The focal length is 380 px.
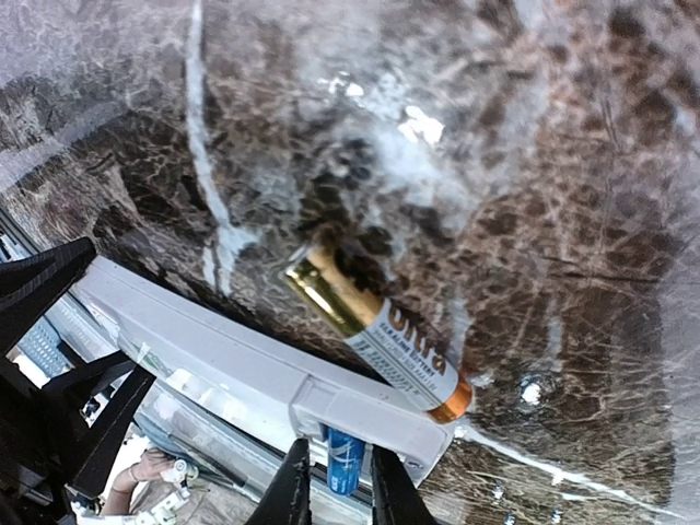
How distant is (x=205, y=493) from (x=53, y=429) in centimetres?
95.4

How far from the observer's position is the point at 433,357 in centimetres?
6.3

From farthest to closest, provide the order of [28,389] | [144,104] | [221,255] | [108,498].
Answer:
[108,498], [28,389], [221,255], [144,104]

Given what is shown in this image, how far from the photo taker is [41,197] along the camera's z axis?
132 millimetres

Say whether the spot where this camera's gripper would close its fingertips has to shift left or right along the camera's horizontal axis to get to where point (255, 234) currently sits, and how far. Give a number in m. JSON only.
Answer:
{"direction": "left", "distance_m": 0.017}

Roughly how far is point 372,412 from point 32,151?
0.490ft

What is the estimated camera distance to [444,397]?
0.06 m

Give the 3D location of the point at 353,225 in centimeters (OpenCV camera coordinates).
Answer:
(0.2, -0.6, 5.8)

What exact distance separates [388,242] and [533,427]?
5.5cm

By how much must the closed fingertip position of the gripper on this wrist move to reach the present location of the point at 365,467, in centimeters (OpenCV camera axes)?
(0.7, 0.8, 0.6)

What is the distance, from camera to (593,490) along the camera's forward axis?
78 millimetres

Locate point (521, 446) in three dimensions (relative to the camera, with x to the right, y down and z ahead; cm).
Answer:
(4.5, 4.6, 7.9)

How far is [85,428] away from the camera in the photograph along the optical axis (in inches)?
5.37

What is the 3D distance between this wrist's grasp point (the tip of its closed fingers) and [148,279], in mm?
84

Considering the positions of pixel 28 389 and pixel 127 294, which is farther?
pixel 28 389

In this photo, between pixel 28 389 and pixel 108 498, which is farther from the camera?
pixel 108 498

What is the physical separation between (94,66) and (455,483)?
6.39 inches

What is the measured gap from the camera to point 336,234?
0.06 meters

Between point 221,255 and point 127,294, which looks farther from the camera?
point 127,294

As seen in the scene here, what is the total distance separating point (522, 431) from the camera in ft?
0.24

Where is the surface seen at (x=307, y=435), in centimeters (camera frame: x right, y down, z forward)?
(-0.8, 4.5, 9.1)

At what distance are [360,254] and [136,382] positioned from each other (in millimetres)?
135

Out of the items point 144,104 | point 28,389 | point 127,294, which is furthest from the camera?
point 28,389

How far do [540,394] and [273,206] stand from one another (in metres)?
0.06

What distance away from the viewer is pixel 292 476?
72 mm

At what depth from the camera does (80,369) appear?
0.498 feet

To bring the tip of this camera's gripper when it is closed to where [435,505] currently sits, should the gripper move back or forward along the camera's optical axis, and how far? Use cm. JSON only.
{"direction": "forward", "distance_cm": 5.1}
